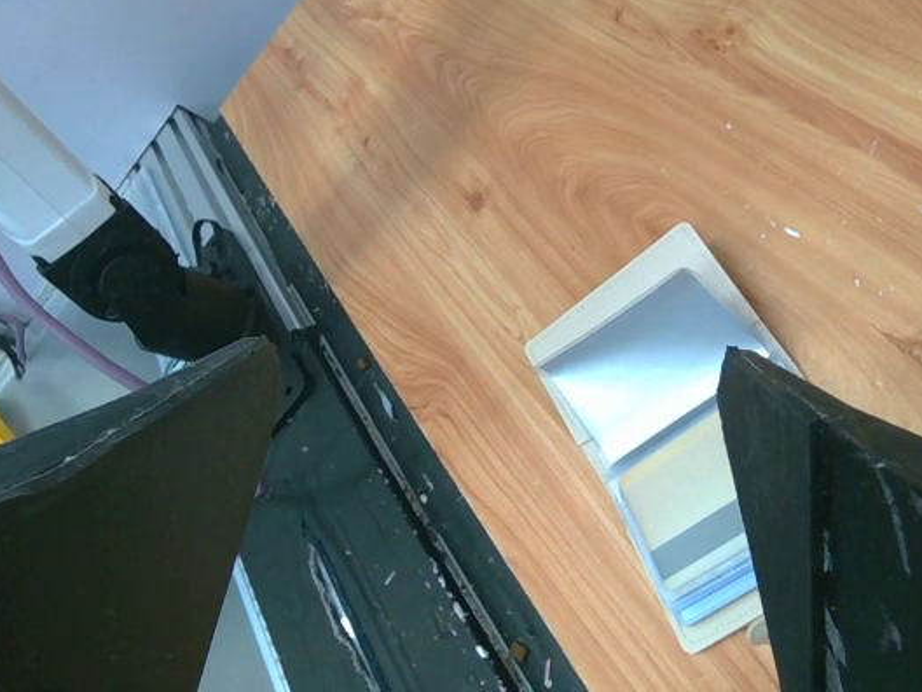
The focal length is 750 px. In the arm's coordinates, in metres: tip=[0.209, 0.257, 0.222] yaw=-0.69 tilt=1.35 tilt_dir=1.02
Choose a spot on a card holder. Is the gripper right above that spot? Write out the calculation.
Card holder: at (627, 355)
Going straight down, the gripper lands at: (790, 491)
Offset right in the picture ≈ -0.057 m
Offset up in the picture ≈ 0.061 m
Picture right, in the arm's axes = (cos(yaw), sin(yaw)) = (cos(-0.69), sin(-0.69)) = (0.771, -0.637)
Picture up, in the arm's axes = (-sin(yaw), cos(yaw)) = (0.637, 0.771)
Move = offset right × picture right + offset up × picture up = -0.057 × (0.771, -0.637) + 0.061 × (0.637, 0.771) = (-0.005, 0.083) m
Goal = tip + move = (0.209, 0.257) + (-0.005, 0.083) = (0.204, 0.340) m
Length of the move = √((-0.005)² + 0.083²) = 0.083 m
Lined up (within 0.02 m)? 0.083 ≥ 0.02, so no
